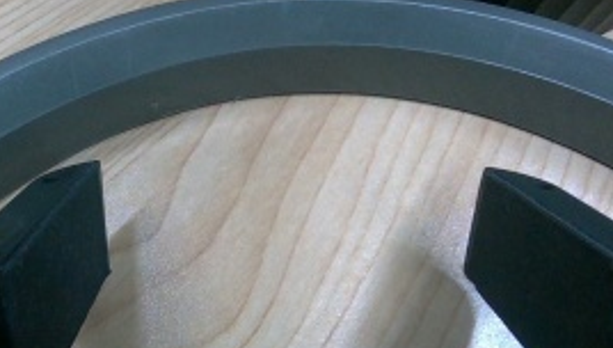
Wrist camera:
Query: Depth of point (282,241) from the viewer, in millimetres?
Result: 107
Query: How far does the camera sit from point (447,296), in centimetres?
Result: 10.7
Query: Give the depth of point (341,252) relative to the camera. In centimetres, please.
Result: 10.8
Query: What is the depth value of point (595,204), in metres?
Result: 0.124
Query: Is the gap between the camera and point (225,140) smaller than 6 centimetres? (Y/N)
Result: N
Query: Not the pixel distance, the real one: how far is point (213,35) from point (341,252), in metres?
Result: 0.054
